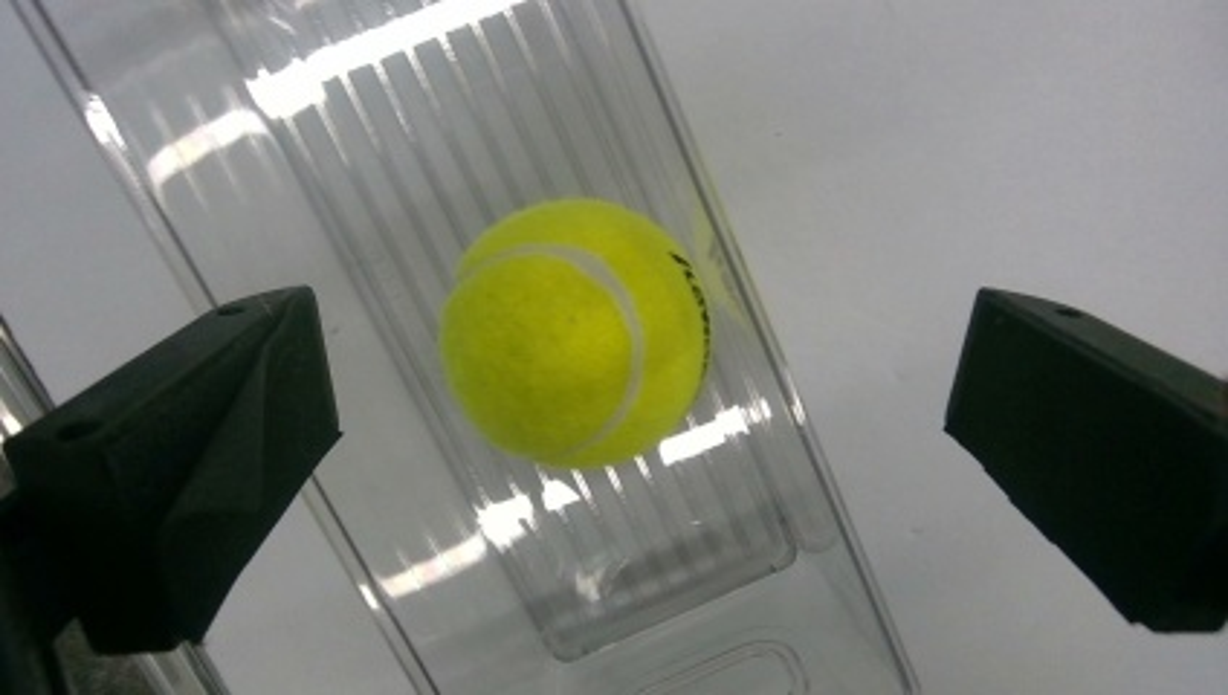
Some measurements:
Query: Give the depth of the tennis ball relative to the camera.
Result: Roughly 131 mm from the viewpoint.
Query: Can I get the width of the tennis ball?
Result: I'd say 62 mm.
